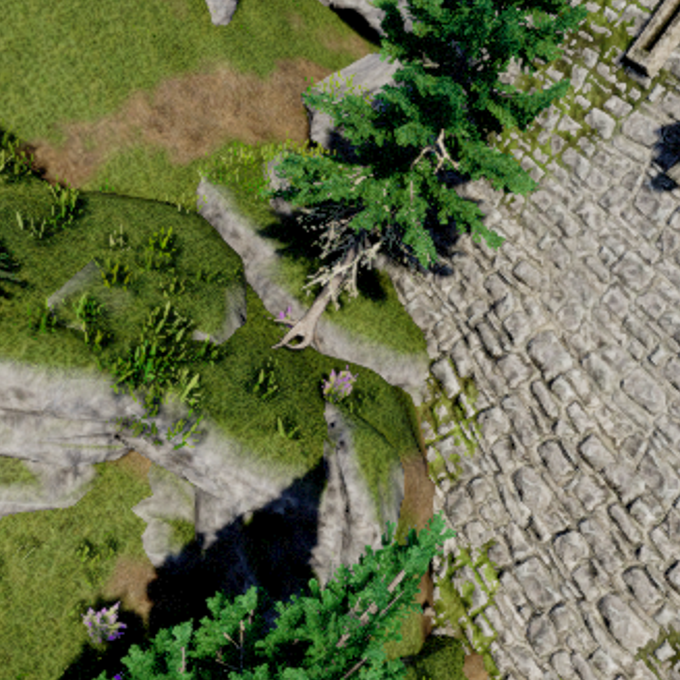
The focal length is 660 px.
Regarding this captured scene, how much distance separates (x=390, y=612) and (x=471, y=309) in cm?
951

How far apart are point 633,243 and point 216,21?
13150 millimetres

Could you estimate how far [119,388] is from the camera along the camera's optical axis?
10.8m

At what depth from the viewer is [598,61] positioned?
12943 millimetres

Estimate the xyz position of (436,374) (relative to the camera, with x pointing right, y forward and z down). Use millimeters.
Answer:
(2189, 14480, 710)

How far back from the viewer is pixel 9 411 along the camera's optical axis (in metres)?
10.6

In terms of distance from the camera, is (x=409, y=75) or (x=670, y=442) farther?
(x=670, y=442)

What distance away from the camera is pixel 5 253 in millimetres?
11253

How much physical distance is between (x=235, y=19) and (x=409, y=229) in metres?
11.7

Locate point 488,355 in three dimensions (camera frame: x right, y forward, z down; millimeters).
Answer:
(3194, 13791, 292)

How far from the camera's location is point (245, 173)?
16.1 metres

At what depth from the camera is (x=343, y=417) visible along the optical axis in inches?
473

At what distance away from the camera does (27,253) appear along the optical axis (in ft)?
40.4

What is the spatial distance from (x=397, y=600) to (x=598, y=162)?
1041 cm

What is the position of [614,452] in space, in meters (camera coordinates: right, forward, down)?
(5.10, 11.84, 2.05)

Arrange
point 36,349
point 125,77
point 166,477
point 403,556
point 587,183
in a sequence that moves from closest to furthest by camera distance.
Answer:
point 403,556 < point 36,349 < point 166,477 < point 587,183 < point 125,77

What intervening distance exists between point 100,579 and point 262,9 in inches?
656

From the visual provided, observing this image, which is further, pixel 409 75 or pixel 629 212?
pixel 629 212

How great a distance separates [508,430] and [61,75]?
1261 cm

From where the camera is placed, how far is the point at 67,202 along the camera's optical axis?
13883 mm

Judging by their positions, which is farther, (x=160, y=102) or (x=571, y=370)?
(x=160, y=102)

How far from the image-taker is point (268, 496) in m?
11.1

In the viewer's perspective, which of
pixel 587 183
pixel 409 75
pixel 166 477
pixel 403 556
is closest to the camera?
pixel 403 556
